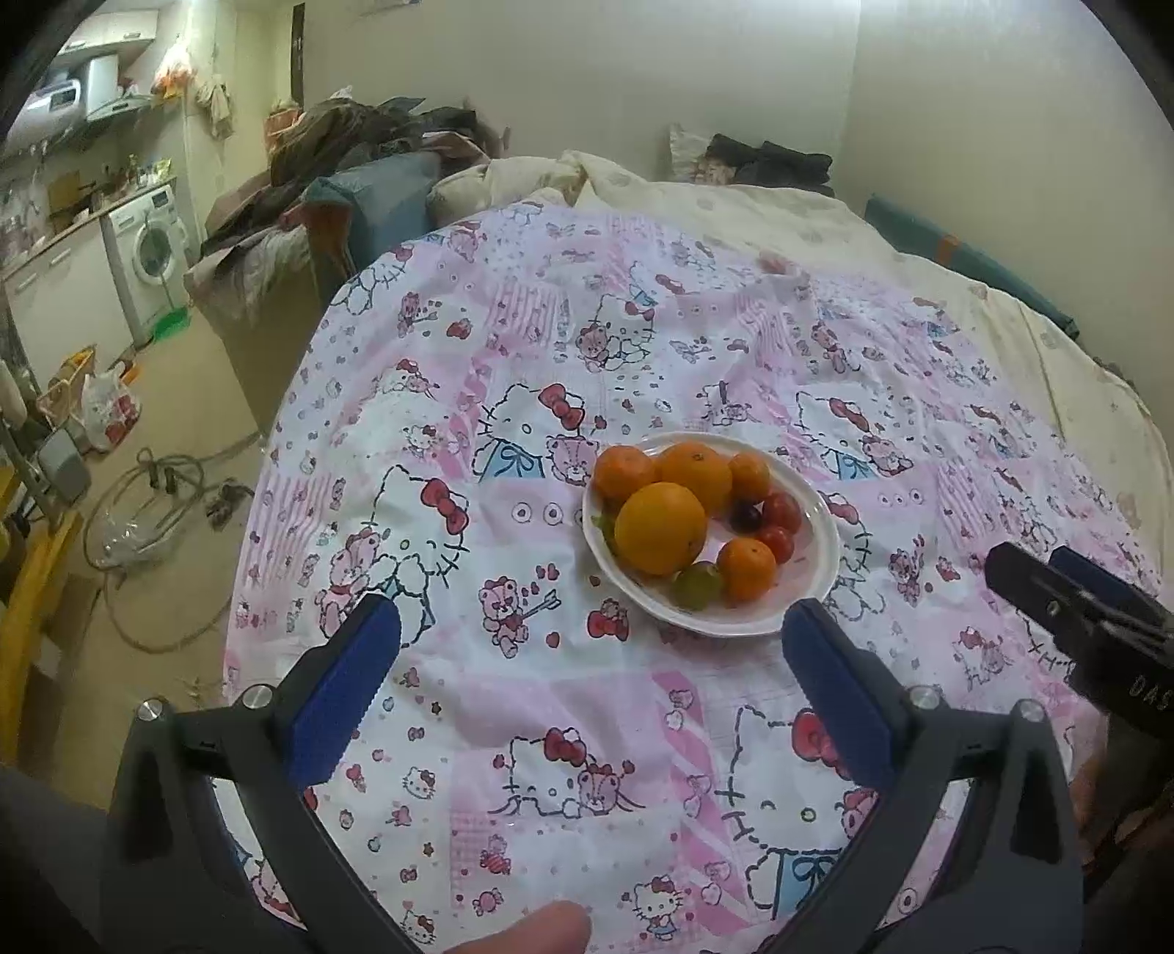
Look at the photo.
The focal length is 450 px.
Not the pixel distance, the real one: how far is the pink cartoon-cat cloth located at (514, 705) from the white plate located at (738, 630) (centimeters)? 13.9cm.
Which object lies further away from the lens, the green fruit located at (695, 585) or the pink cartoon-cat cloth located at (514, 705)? The green fruit.
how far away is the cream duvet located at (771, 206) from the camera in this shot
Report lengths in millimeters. 1090mm.
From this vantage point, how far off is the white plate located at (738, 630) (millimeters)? 253mm.
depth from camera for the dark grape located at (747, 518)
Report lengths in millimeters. 344mm.
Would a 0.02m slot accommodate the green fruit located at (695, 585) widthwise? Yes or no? No.
